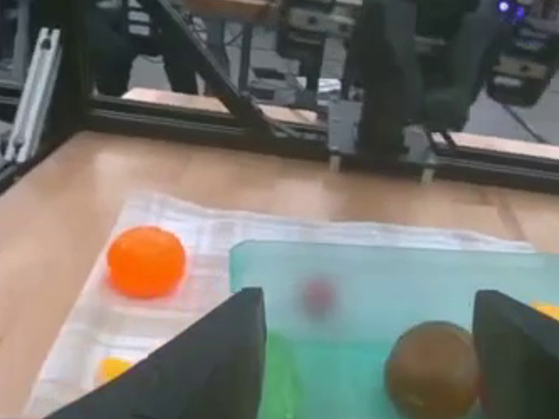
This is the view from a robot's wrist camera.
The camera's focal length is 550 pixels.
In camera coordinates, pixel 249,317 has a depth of 9.2 centimetres.
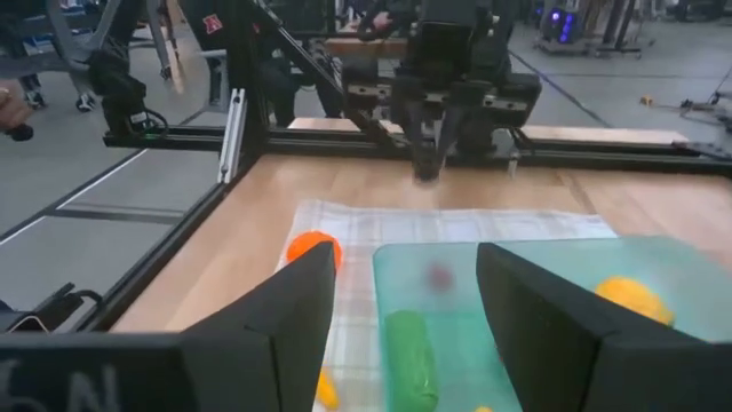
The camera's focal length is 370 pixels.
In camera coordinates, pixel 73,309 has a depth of 30.3 centimetres.
